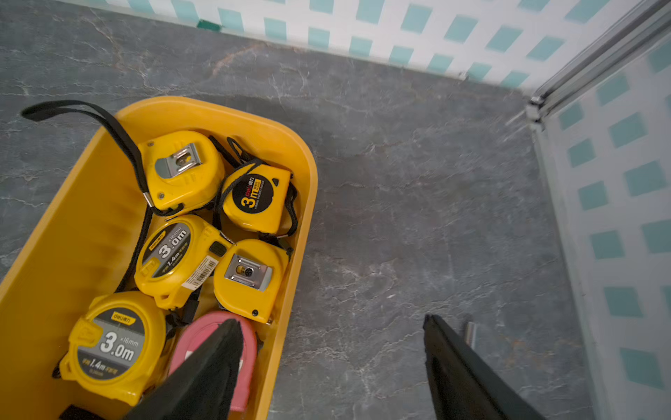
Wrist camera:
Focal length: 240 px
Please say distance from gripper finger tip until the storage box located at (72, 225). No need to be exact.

Roughly 0.20 m

